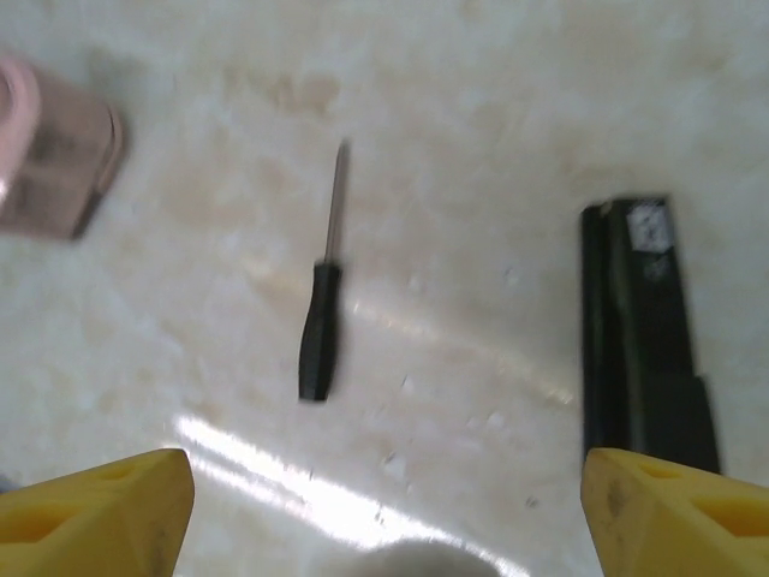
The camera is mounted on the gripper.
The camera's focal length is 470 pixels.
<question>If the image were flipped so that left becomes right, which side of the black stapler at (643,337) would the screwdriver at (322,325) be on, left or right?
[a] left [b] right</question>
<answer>b</answer>
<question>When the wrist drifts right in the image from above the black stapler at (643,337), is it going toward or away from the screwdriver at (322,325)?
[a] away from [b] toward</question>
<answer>a</answer>
